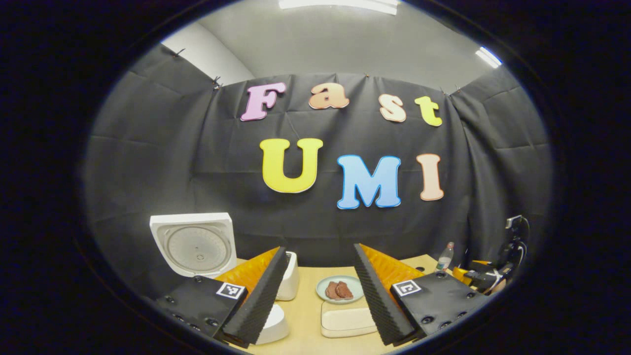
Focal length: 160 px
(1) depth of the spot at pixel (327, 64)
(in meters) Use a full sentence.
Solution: In this image, the depth of the spot at pixel (327, 64) is roughly 1.759 meters.
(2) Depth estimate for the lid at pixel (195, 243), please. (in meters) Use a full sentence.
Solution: The camera is separated from the lid at pixel (195, 243) by 0.319 meters.
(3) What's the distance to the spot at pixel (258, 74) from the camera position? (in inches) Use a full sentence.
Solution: Along the camera's viewing axis, the spot at pixel (258, 74) is 78.5 inches out.
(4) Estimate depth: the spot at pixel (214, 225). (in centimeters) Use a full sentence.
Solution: From the viewpoint of this photo, the spot at pixel (214, 225) is 36.3 centimeters away.
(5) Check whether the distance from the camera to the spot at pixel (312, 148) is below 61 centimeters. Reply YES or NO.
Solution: NO
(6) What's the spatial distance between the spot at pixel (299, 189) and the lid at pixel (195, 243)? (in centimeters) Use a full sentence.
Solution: The Euclidean distance from the spot at pixel (299, 189) to the lid at pixel (195, 243) measures 59.5 centimeters.
